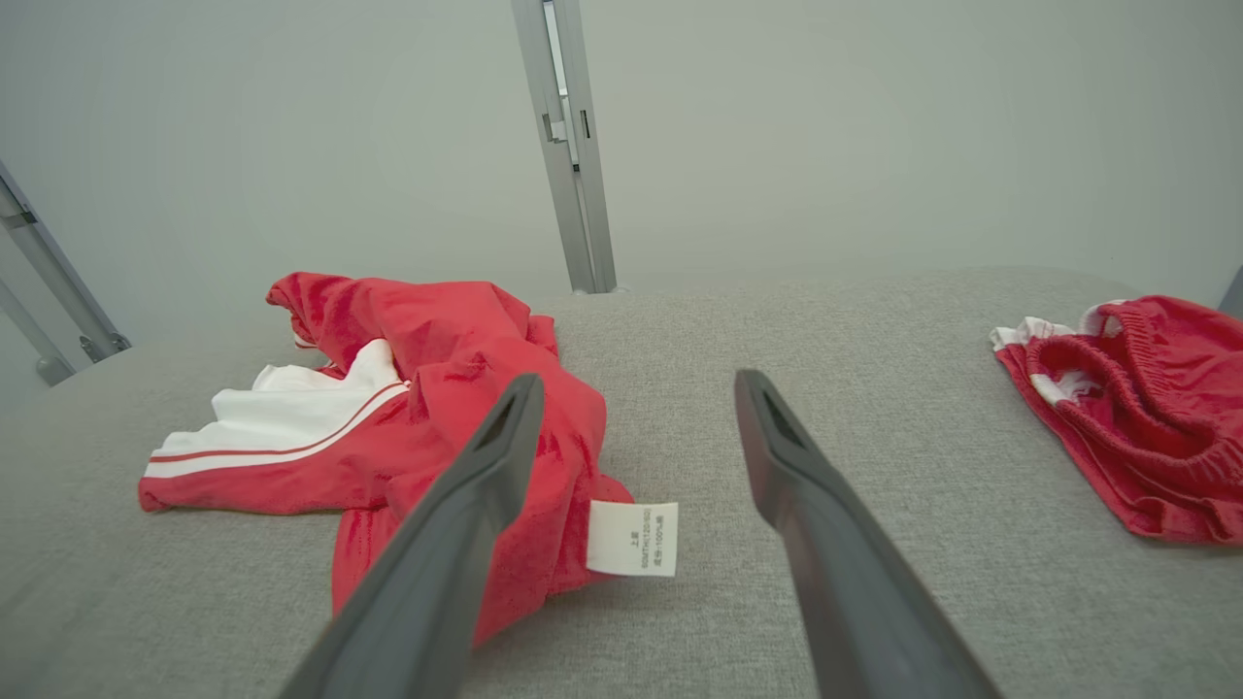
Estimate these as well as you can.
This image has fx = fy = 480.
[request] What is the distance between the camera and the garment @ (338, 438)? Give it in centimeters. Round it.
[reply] about 28 centimeters
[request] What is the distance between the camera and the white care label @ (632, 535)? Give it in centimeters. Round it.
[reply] about 17 centimeters
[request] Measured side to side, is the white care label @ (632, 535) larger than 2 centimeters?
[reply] yes
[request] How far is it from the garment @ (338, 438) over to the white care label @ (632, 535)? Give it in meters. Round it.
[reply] about 0.20 meters
